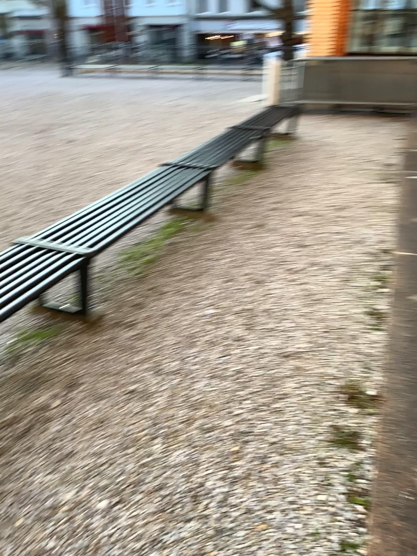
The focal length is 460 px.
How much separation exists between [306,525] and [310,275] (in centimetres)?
195

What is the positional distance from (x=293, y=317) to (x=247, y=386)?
713mm

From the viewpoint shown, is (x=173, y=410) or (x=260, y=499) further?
(x=173, y=410)

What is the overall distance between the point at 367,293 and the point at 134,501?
6.82 ft

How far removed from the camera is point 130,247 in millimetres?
3857

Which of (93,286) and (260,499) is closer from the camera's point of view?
(260,499)

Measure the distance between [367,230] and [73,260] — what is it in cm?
267

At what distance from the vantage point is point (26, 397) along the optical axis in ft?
7.34

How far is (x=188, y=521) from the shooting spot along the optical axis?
1668 mm

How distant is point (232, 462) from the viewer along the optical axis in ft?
6.18

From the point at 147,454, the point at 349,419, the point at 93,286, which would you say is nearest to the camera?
the point at 147,454

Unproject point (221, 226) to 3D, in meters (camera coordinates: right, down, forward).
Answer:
(0.13, -0.42, 4.24)

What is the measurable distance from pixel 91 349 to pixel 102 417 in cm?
55

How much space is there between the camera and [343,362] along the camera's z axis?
8.12 feet

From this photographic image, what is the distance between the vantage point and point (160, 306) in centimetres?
299

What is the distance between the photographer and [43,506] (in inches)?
67.6

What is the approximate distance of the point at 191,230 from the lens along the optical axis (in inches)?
164

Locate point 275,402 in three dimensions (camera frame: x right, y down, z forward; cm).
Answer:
(33, 63, 221)

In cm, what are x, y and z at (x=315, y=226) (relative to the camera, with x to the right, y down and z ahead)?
(98, -42, 420)

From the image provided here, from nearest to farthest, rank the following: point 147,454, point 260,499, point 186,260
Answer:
1. point 260,499
2. point 147,454
3. point 186,260

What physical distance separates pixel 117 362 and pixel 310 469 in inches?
44.6

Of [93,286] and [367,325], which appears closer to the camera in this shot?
[367,325]

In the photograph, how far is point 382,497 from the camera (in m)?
1.75
